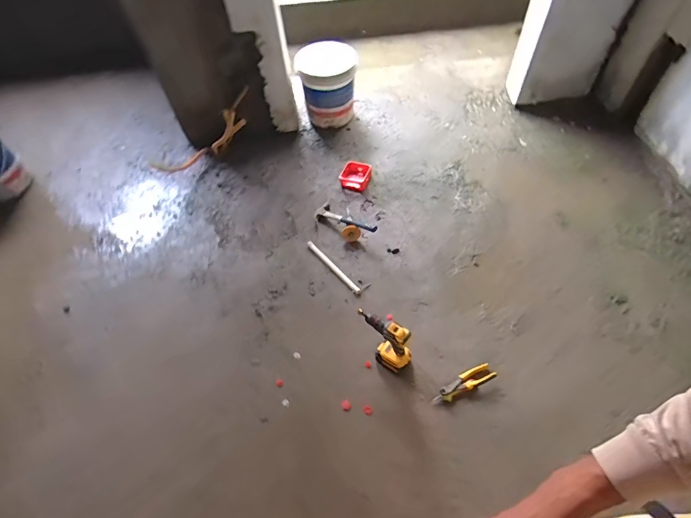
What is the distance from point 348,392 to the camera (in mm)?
1306

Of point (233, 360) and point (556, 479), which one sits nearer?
point (556, 479)

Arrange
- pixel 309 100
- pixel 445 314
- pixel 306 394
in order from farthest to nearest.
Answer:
pixel 309 100, pixel 445 314, pixel 306 394

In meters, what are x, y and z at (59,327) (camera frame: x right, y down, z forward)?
(-1.085, 0.258, 1.475)

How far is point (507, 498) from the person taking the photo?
3.719ft

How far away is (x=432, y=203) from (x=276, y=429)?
45.56 inches

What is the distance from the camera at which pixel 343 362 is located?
1.37m

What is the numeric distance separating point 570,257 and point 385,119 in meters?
1.16

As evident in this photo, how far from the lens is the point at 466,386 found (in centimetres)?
127.9

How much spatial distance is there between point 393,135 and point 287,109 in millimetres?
580

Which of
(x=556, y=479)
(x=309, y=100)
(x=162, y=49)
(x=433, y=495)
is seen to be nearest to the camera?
(x=556, y=479)

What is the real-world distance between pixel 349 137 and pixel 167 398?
1484 mm

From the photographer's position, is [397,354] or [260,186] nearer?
[397,354]

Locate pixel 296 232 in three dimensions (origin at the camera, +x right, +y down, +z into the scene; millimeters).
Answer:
(-219, -119, 1740)

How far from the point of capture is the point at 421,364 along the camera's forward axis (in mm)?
1368

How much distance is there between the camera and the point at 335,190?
5.992ft

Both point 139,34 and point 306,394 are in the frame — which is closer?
point 306,394

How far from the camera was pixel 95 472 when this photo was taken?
48.24 inches

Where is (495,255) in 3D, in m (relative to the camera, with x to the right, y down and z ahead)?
(0.601, -0.014, 1.559)

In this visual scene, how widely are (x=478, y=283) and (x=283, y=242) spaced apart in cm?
83.8

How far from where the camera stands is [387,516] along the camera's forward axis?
1136 millimetres

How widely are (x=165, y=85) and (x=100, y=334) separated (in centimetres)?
111.8

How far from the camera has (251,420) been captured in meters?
1.31
